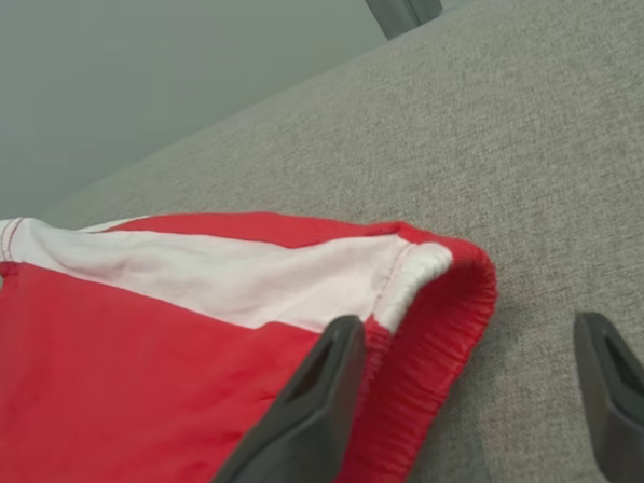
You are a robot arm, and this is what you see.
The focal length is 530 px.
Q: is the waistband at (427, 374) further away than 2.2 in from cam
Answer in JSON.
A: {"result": true}
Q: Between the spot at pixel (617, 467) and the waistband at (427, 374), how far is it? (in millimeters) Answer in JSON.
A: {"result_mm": 52}
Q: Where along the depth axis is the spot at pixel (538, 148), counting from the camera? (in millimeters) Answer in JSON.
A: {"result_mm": 163}
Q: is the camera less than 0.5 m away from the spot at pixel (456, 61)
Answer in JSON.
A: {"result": true}
